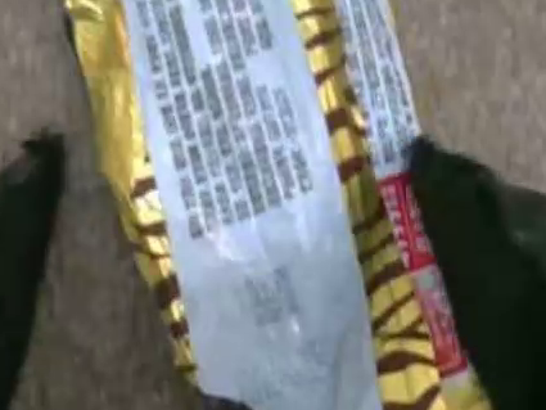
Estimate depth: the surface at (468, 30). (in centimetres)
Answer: 15.6
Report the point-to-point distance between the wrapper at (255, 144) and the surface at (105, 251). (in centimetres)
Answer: 3.4
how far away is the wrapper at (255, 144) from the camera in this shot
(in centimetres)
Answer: 12.8
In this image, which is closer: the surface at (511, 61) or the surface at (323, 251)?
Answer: surface at (323, 251)
